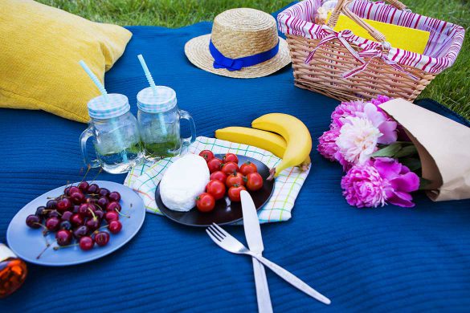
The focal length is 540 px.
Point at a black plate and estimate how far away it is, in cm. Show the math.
Position in the image: (221, 205)
Opposite edges: (172, 220), (273, 183)
Apparent span = sqrt((273 - 172)^2 + (220 - 183)^2) = 108 px
True span ≈ 18.3 cm
Depth = focal length * true span / apparent span = 540 * 18.3 / 108 = 91.5 cm
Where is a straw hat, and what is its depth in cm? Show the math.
Position in the image: (240, 44)
Opposite edges: (185, 49), (286, 42)
Apparent span = sqrt((286 - 185)^2 + (49 - 42)^2) = 101 px
True span ≈ 26.1 cm
Depth = focal length * true span / apparent span = 540 * 26.1 / 101 = 139.5 cm
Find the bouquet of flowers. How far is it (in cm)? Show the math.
Position in the image: (371, 155)
Opposite edges: (341, 103), (402, 206)
Apparent span = sqrt((402 - 341)^2 + (206 - 103)^2) = 120 px
True span ≈ 21.3 cm
Depth = focal length * true span / apparent span = 540 * 21.3 / 120 = 95.8 cm
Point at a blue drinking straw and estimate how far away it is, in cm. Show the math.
Position in the image: (107, 100)
Opposite edges: (83, 60), (128, 161)
Apparent span = sqrt((128 - 83)^2 + (161 - 60)^2) = 111 px
True span ≈ 19.0 cm
Depth = focal length * true span / apparent span = 540 * 19.0 / 111 = 92.4 cm
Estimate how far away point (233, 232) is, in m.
0.906
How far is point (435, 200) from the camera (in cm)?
93.7
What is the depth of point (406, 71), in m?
1.063
